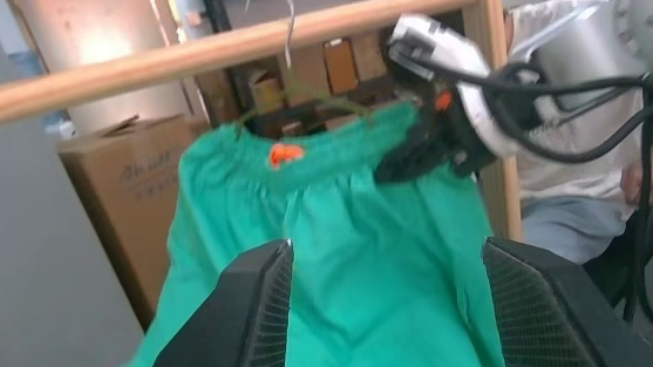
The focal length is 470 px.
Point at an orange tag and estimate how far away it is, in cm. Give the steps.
Pixel: (283, 154)
Opposite edges: (269, 159), (298, 146)
Size in pixels = sqrt((298 - 269)**2 + (159 - 146)**2) = 32 px
True size ~ 2.2 cm
Depth = focal length * true size / size in pixels = 470 * 2.2 / 32 = 32.3 cm
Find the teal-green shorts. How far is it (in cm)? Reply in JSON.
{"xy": [417, 232], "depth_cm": 34.7}
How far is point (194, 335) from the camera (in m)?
0.069
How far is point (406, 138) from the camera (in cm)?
30.8
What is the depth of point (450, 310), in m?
0.353
